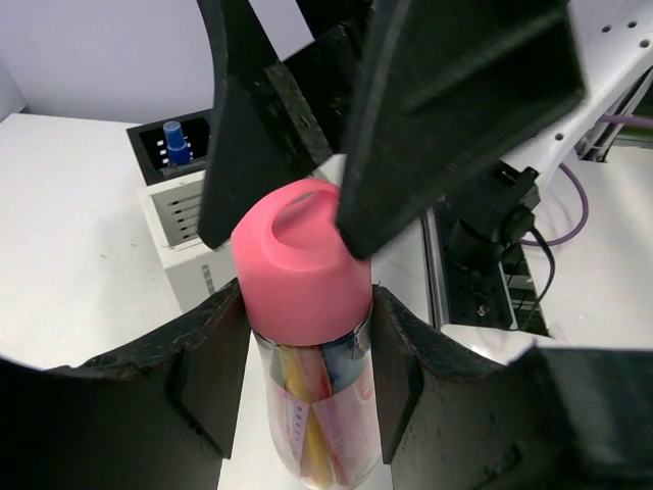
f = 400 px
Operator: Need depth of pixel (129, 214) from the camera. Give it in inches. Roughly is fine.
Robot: It's 21 in away.
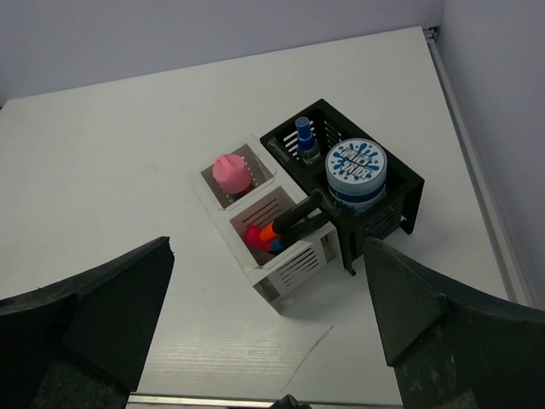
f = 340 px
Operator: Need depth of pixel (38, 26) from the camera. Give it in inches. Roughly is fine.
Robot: It's 29 in away.
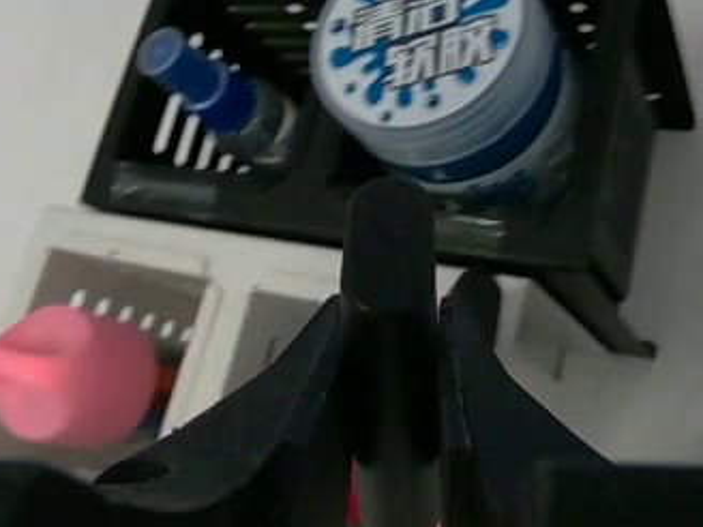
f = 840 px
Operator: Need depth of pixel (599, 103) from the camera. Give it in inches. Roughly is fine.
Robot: It's 9 in away.
